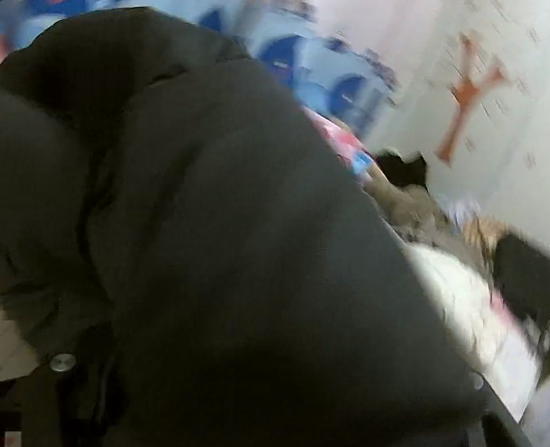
Tell me if pixel (432,169) is nearer to the camera than 6.9 feet. True or false? -> True
how far away is pixel (439,22) from the camera in this shot
Report lengths in feet. No need to be exact. -> Approx. 5 feet
What's the z-distance of pixel (389,137) from the camera? Report lengths in feet. No need to be exact. -> Approx. 6 feet
Need depth of pixel (359,132) from the camera. Report lengths in feet. No need to be exact. -> Approx. 5 feet
Is the camera more than 1.4 feet away from pixel (313,25)? True or false? -> True
Figure out whether pixel (405,196) or pixel (481,116) is nearer the camera. -> Pixel (405,196)
